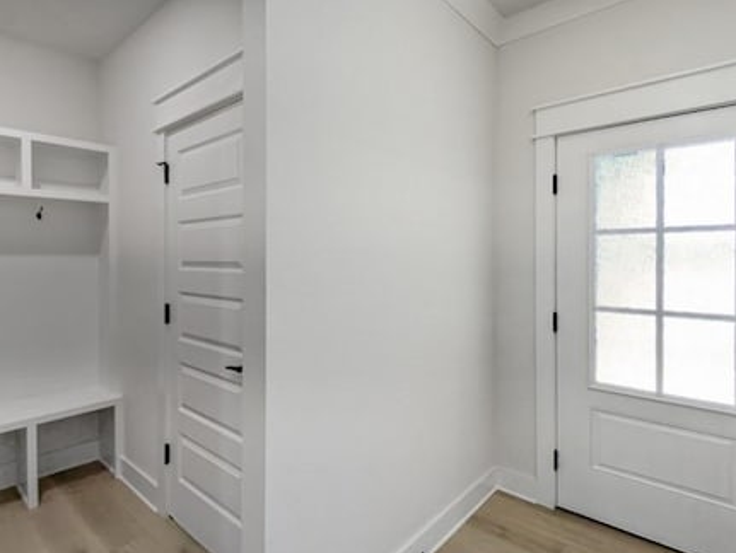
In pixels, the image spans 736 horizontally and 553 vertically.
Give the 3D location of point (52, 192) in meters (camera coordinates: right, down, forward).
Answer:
(-1.71, -0.46, 2.24)

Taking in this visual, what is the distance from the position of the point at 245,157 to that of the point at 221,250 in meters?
0.63

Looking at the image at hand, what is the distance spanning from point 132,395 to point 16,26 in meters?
1.96

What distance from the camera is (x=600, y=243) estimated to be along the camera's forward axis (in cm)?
224

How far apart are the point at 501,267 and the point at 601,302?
1.75 feet

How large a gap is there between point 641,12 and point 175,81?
219 cm

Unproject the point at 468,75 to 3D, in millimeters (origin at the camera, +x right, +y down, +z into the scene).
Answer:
(508, -1037, 2258)

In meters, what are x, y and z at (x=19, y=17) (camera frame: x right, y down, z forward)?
(-1.65, -1.23, 1.93)

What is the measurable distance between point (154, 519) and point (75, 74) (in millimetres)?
2494

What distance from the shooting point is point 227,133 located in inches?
70.6

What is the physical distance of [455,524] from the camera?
87.5 inches

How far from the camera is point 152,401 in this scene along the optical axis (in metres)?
2.26

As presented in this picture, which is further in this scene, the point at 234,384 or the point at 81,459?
the point at 81,459

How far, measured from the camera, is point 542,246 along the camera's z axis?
94.0 inches

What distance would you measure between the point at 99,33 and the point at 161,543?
2578 mm

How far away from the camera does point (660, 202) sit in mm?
2067

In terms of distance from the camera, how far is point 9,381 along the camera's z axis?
7.64 feet

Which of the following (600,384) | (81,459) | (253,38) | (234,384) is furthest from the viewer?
(81,459)

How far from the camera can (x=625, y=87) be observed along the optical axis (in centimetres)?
211

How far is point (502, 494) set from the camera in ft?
8.38

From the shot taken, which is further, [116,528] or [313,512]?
[116,528]

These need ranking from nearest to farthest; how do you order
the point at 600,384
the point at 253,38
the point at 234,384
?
1. the point at 253,38
2. the point at 234,384
3. the point at 600,384

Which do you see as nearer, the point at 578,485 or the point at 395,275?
the point at 395,275
